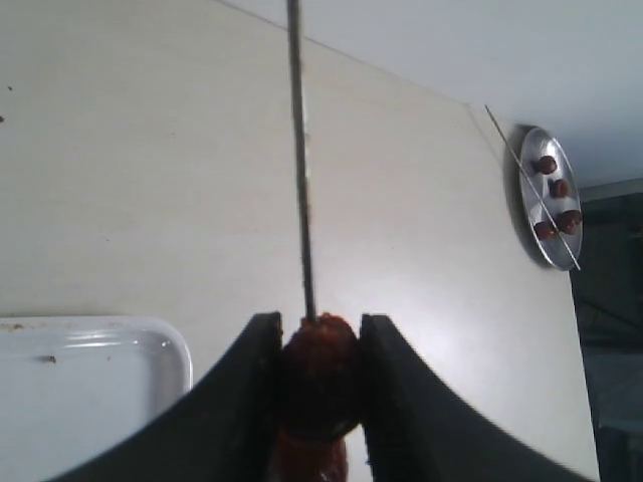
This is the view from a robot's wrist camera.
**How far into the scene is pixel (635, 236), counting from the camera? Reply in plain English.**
Approximately 2981 mm.

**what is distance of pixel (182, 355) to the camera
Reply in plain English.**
Maybe 276 mm.

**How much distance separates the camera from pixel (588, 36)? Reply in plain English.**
455 mm, roughly.

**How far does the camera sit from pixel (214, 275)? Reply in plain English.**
Roughly 307 mm from the viewpoint.

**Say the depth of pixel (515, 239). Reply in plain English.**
Looks like 624 mm.

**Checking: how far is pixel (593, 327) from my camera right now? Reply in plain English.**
Around 1947 mm.

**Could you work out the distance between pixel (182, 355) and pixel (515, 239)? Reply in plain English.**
I'd say 478 mm.

